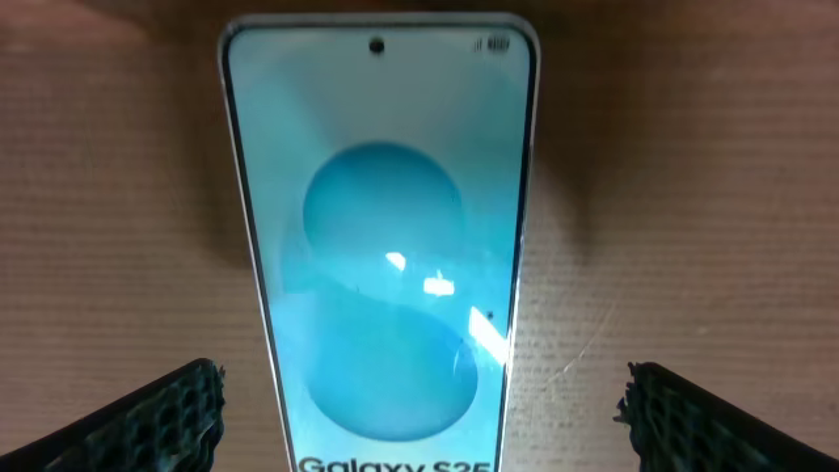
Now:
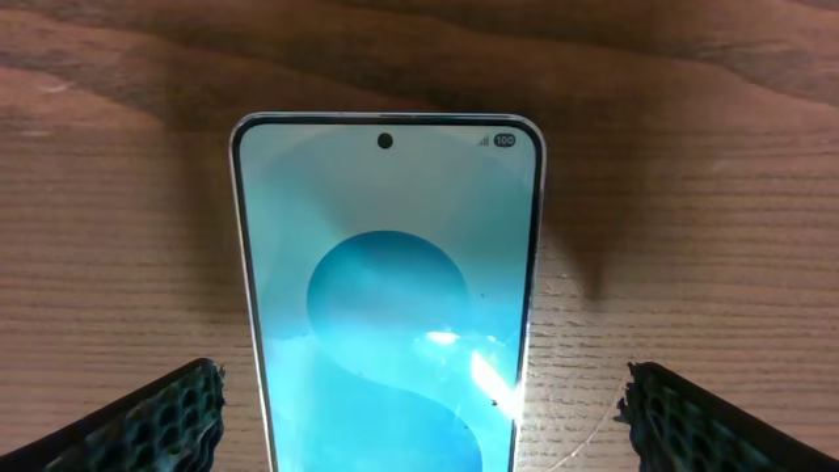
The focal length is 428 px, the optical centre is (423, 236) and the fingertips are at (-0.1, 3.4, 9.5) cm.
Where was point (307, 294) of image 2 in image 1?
[303, 211]
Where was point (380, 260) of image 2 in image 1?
[374, 175]
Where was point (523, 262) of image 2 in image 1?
[516, 176]
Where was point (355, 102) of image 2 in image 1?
[345, 4]
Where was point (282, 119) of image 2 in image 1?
[270, 25]
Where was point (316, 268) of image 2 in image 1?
[311, 182]
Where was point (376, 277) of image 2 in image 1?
[371, 194]
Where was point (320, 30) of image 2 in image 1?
out of view
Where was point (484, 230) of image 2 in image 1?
[478, 141]
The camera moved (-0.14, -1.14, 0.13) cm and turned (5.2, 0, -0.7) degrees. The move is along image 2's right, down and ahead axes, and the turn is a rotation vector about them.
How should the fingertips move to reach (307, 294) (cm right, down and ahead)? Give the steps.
In image 1: (303, 211)
Lens distortion: small
With the camera's turn undone = (303, 211) rotated by (-5.2, 0, 0.7) degrees = (303, 248)
Parallax in y = 248 - 294 = -46 px
Pixels from centre = 248 - 236 = 12 px
Depth = (focal length * move down - pixels from centre * move ahead) / parallax = (428 * (-1.14) - 12 * 0.13) / (-46) = (-487.92 - 1.56) / (-46) = -489.48 / (-46) = 10.6 cm
Right of the camera = (x - centre x) * depth / focal length = (307 - 423) * 10.6 / 428 = -2.9 cm
Down from the camera = (y - centre y) * depth / focal length = (294 - 236) * 10.6 / 428 = 1.4 cm
Offset = (right, down, depth) - fingertips = (-2.9, 1.4, 10.6) - (-0.1, 3.4, 9.5) = (-2.8, -2.0, 1.1) cm
Between the fingers? no
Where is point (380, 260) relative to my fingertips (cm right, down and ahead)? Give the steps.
In image 1: (374, 175)
Lens distortion: small
With the camera's turn undone = (374, 175) rotated by (-5.2, 0, 0.7) degrees = (375, 214)
Parallax in y = 214 - 260 = -46 px
Pixels from centre = 214 - 236 = -22 px
Depth = (focal length * move down - pixels from centre * move ahead) / parallax = (428 * (-1.14) - (-22) * 0.13) / (-46) = (-487.92 - (-2.86)) / (-46) = -485.06 / (-46) = 10.5 cm
Right of the camera = (x - centre x) * depth / focal length = (380 - 423) * 10.5 / 428 = -1.1 cm
Down from the camera = (y - centre y) * depth / focal length = (260 - 236) * 10.5 / 428 = 0.6 cm
Offset = (right, down, depth) - fingertips = (-1.1, 0.6, 10.5) - (-0.1, 3.4, 9.5) = (-1.0, -2.8, 1.0) cm
Between the fingers? no
